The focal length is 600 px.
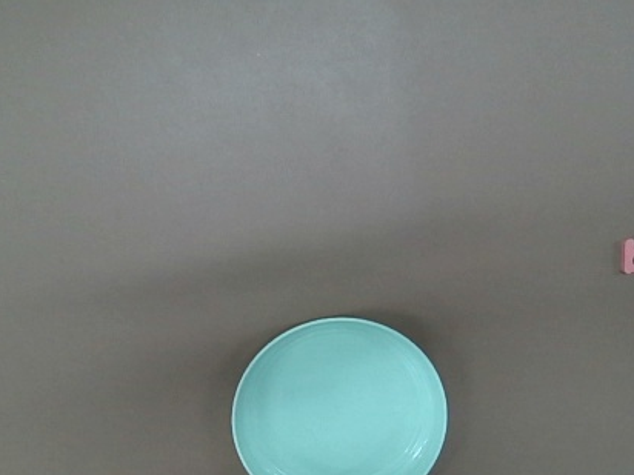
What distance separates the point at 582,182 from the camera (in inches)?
21.48

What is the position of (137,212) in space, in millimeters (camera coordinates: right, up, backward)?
(-160, 21, -528)

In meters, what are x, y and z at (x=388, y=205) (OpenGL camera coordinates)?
(0.063, 0.028, -0.539)

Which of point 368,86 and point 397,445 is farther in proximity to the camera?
point 397,445

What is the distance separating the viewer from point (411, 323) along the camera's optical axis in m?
0.555

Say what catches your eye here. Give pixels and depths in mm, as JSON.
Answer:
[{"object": "green plate", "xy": [339, 414], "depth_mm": 556}]

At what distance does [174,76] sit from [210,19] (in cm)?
5.6

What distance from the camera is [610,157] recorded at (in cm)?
54.4

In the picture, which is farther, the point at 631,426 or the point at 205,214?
the point at 631,426

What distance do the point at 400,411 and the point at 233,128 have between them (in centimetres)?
30.2

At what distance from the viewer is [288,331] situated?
1.725 ft

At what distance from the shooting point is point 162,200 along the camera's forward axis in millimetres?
528

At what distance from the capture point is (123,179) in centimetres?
52.3

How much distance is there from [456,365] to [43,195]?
40.8cm

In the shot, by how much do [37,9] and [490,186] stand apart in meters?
0.417

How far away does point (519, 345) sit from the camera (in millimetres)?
563

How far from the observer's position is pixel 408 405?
0.555 metres
